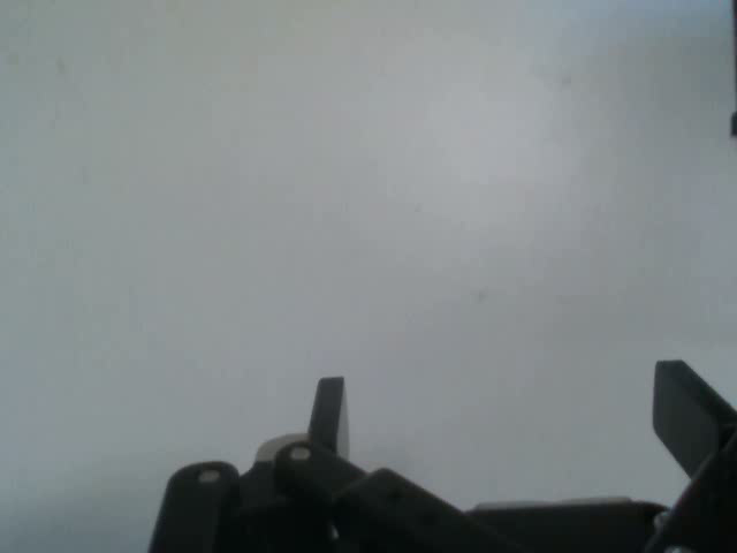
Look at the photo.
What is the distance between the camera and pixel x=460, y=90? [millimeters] 338
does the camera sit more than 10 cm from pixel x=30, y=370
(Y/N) Y
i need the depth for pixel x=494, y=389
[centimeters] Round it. 33
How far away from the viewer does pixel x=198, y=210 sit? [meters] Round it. 0.31
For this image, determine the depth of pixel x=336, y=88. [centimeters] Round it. 33
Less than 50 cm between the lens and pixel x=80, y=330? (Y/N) Y
